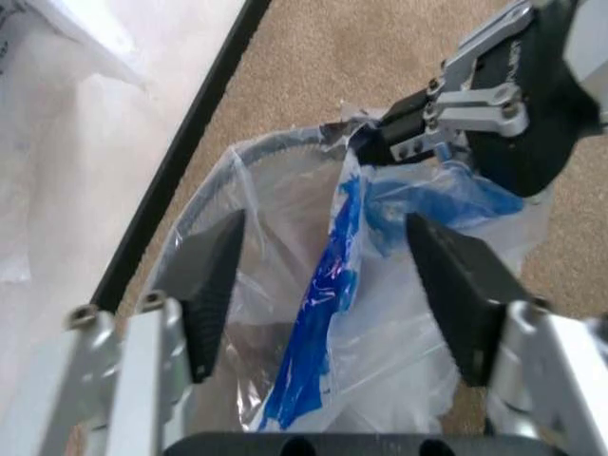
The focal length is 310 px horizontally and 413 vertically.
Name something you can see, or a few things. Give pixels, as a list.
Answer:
- bag (313,322)

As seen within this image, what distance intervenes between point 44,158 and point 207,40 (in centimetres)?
28.0

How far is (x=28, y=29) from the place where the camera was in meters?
0.298

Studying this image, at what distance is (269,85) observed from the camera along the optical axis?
573 mm

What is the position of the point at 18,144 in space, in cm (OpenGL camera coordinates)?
(-28.7, 6.7, -30.9)

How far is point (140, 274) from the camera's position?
1.709ft

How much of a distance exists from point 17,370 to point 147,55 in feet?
1.175

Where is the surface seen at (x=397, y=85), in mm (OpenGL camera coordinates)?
(165, 190, -527)

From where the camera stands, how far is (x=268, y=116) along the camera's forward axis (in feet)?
1.832

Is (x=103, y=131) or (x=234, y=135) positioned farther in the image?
(x=234, y=135)

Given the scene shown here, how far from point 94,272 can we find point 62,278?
46 mm

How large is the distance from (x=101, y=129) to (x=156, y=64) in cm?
10.5

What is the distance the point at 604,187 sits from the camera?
43.2 centimetres

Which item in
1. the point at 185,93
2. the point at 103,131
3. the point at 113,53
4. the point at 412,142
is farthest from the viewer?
the point at 185,93

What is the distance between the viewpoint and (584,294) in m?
0.407

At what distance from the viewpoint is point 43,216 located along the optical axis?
0.372m

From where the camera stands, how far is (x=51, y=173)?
0.361 metres
